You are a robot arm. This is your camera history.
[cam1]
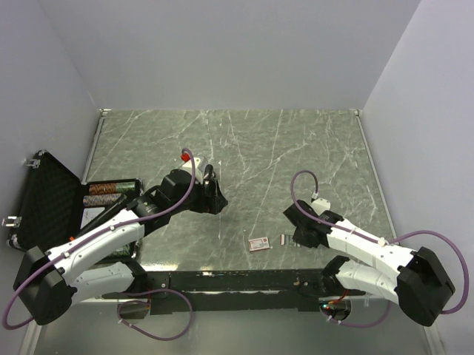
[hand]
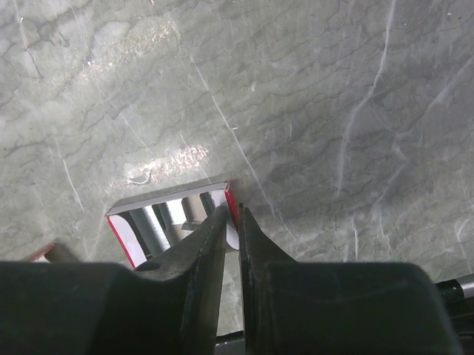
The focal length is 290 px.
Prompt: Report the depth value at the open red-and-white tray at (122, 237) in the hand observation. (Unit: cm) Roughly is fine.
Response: ~16 cm

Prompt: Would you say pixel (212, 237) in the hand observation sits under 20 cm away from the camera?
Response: Yes

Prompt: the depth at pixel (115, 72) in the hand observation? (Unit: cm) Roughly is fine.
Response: ~13 cm

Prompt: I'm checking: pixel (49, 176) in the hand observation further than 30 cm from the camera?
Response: No

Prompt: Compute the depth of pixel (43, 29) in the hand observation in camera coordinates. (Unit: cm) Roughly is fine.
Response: ~12 cm

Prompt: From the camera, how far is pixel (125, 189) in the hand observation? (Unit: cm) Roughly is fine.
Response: ~15 cm

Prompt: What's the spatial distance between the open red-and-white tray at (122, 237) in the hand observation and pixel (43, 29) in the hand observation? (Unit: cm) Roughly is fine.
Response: ~10 cm

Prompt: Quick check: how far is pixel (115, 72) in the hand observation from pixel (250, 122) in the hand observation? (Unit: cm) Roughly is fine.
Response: ~6 cm

